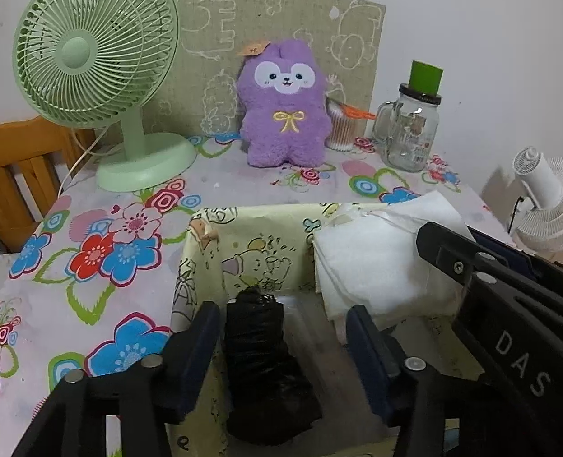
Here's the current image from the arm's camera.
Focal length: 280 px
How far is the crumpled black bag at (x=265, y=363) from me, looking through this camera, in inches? 6.3 in
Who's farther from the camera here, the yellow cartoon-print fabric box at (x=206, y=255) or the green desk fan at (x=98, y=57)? the green desk fan
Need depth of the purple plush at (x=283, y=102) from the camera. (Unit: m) 0.373 m
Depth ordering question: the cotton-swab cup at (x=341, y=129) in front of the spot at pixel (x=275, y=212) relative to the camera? nope
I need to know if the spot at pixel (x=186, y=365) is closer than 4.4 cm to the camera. nope
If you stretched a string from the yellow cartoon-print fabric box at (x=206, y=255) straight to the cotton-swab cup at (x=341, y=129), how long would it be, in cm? 37.1 cm
